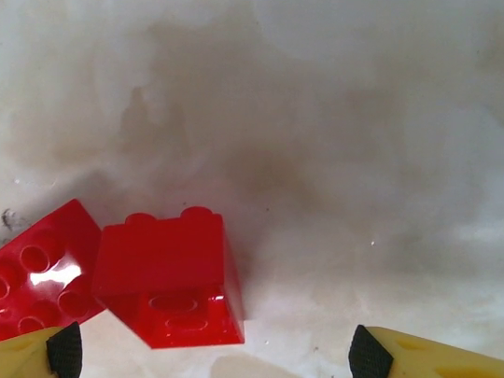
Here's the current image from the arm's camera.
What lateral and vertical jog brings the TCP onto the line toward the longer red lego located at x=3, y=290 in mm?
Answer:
left 62mm / up 4mm
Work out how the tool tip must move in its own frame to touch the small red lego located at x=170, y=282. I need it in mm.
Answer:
left 11mm / up 17mm / forward 4mm
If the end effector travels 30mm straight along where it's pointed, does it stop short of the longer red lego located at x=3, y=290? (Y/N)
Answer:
N
